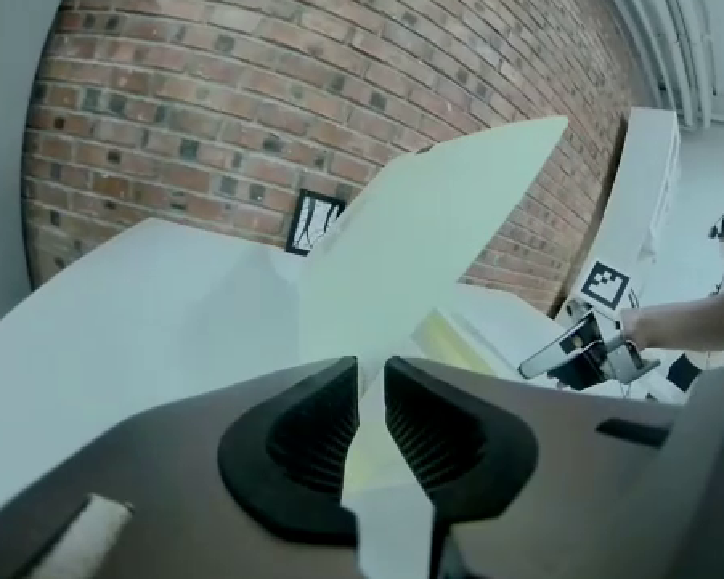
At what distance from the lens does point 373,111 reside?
0.462 m

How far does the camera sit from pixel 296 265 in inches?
20.32

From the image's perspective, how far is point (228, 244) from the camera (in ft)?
1.589

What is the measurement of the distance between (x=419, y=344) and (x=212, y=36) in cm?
71.7

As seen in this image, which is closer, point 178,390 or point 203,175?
point 178,390

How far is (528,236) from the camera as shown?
847mm

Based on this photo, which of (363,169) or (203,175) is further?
(363,169)

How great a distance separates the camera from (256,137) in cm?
42.5

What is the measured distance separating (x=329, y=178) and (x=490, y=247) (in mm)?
616

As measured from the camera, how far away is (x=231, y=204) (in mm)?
484

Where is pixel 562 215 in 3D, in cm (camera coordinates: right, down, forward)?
(90.9, -29.4, 86.8)

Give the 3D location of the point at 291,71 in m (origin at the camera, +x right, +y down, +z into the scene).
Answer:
(-0.155, -0.448, 0.368)

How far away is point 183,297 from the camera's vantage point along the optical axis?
300 mm

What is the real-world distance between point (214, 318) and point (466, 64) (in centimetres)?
80.8

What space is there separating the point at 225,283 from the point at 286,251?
0.205 meters

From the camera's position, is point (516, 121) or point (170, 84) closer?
point (170, 84)

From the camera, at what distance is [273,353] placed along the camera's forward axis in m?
0.286

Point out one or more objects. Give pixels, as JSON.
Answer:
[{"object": "thin cover", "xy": [411, 233]}]
